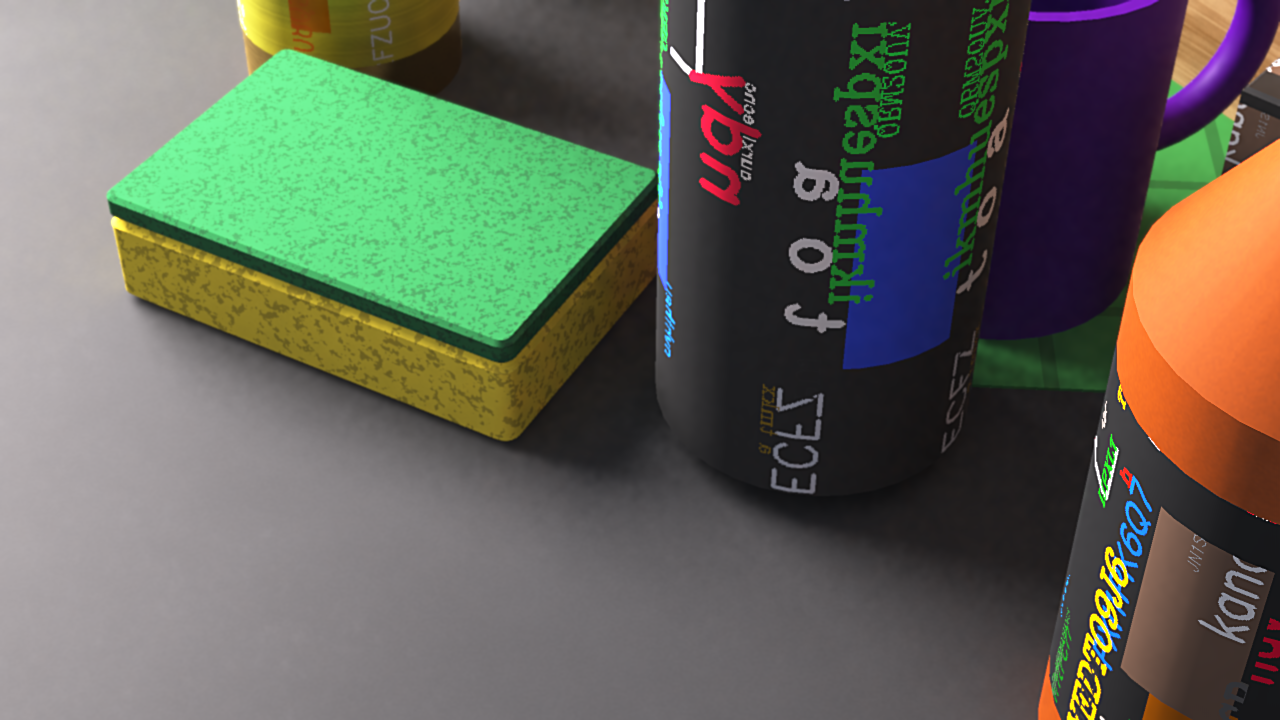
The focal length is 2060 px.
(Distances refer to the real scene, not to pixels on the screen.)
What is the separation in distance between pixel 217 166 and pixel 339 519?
8.7 cm

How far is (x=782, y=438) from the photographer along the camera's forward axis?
38.6 centimetres

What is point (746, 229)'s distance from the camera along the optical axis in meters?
0.36

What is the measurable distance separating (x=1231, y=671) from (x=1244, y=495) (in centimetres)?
3.4

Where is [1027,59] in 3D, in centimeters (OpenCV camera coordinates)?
(7.4, -5.7, 39.0)

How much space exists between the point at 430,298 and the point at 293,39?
10.9 cm

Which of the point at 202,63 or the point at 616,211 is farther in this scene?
the point at 202,63

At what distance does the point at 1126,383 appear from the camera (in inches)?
11.72

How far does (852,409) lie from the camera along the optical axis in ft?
1.25

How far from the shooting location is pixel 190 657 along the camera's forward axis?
372mm

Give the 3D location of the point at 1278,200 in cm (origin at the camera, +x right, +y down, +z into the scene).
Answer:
(8.6, -2.1, 27.6)

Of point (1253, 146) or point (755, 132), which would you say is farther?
point (1253, 146)

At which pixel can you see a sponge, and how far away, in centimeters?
[391,239], 41.8 centimeters

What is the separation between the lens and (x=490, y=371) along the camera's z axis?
40.0cm

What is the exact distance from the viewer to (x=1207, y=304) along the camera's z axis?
280 mm

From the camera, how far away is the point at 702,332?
1.248 ft

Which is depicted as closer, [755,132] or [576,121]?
[755,132]

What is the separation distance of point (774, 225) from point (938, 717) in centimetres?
9.2
